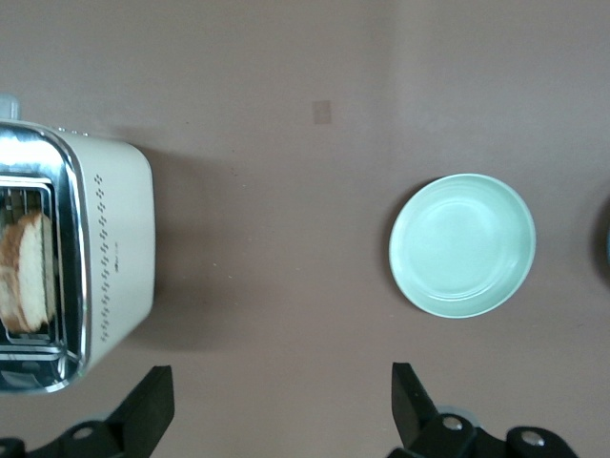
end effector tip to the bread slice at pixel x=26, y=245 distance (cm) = 25.7
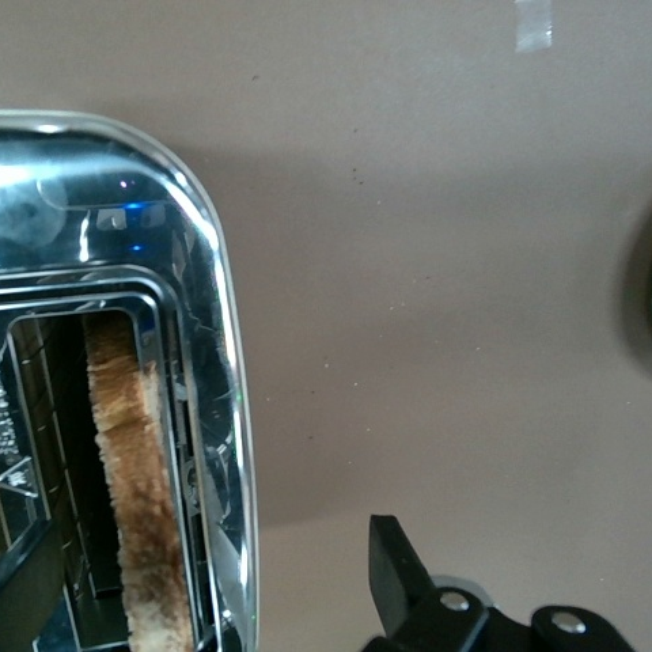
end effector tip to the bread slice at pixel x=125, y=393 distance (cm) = 5.2
